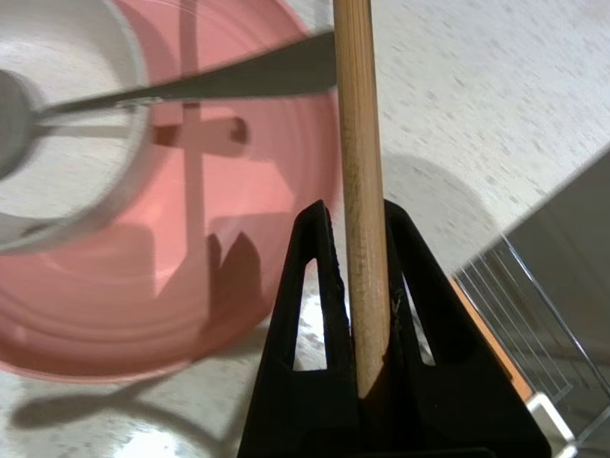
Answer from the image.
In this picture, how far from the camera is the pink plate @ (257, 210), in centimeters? Looks like 21 centimeters.
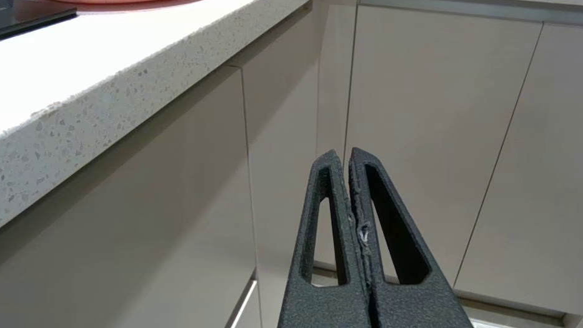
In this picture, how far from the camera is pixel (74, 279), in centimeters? Looks like 26 centimeters.
